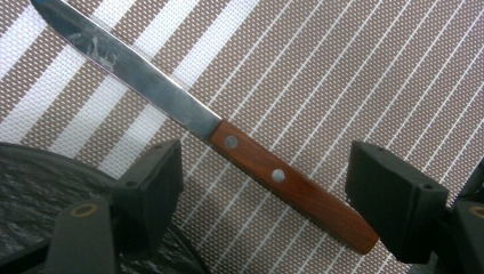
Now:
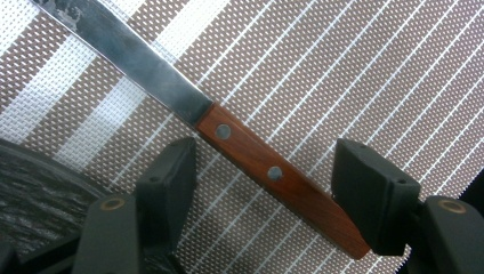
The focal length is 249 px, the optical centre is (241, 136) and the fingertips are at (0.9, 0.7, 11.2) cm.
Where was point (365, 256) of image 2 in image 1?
[372, 251]
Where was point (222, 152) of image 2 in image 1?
[232, 160]
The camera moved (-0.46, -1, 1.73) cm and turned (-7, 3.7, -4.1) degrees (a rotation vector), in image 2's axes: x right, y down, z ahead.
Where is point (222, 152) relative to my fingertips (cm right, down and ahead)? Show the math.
Match in image 1: (232, 160)
Lens distortion: small
Without the rotation = (232, 160) rotated by (7, -3.7, 4.1) degrees = (215, 128)
Shift in y = 128 - 152 = -24 px
Pixels from centre = 128 - 136 = -8 px
Depth = (focal length · move down - pixels from centre · move ahead) / shift = (249 · (-1) - (-8) · 1.73) / (-24) = (-249 - (-13.84)) / (-24) = -235.16 / (-24) = 9.8 cm
Right of the camera = (x - centre x) · depth / focal length = (222 - 241) · 9.8 / 249 = -0.7 cm
Down from the camera = (y - centre y) · depth / focal length = (152 - 136) · 9.8 / 249 = 0.6 cm
From the fingertips = (right, down, depth) - fingertips = (-0.7, 0.6, 9.8) - (0.9, 0.7, 11.2) = (-1.6, -0.1, -1.4) cm
Between the fingers? yes
